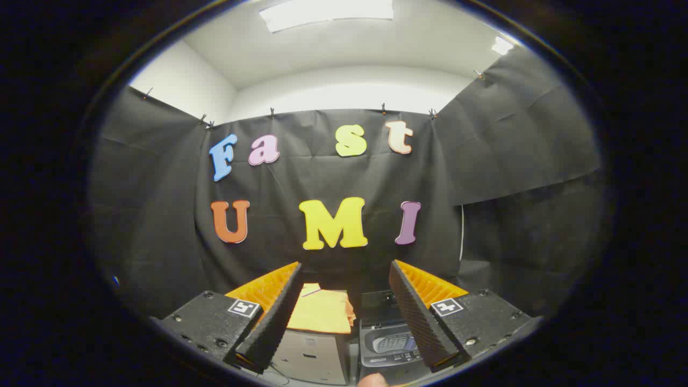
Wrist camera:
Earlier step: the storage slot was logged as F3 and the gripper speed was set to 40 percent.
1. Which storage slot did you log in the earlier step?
The storage slot logged was F3.
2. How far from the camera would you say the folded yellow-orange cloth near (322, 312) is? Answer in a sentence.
That's 39.4 centimeters.
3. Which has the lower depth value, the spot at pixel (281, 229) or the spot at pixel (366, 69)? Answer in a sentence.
The closer one is the spot at pixel (281, 229).
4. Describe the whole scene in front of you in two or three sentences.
A two-fingered gripper with orange and black jaws points toward a wall covered in black fabric, where colourful letters spell "Fast UMI". Below the letters are a light grey box-like object with a yellow-orange cloth on top and a dark device beside it. The ceiling above is white with a bright light.
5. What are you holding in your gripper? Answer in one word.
Nothing
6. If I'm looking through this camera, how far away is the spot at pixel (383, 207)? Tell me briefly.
Close to 90.2 centimeters.
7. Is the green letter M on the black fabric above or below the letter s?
The letter M is yellow, not green, and it is below the letter s.
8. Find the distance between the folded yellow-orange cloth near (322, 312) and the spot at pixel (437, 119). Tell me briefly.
Around 124.9 centimeters.
